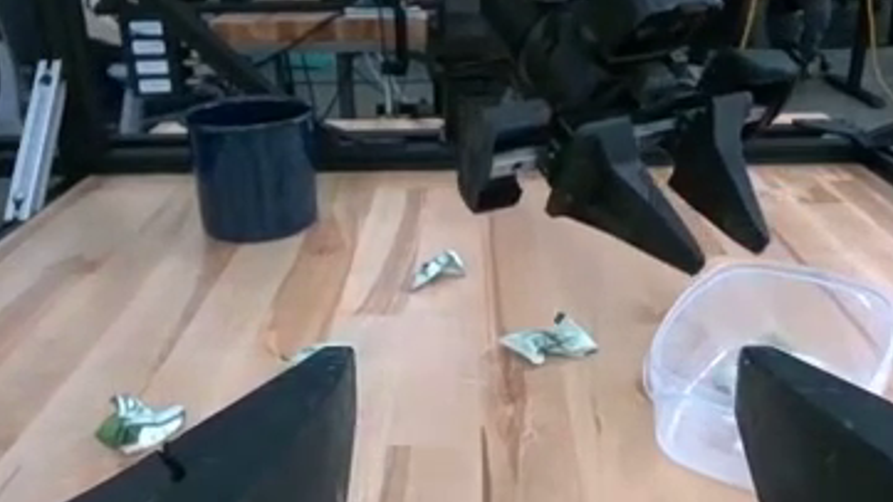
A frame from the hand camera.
<question>The black mug width, in centimeters? Number only.</question>
<answer>8.4</answer>
<question>What's the depth of the black mug in this frame, in centimeters? Number only.</question>
<answer>58.1</answer>
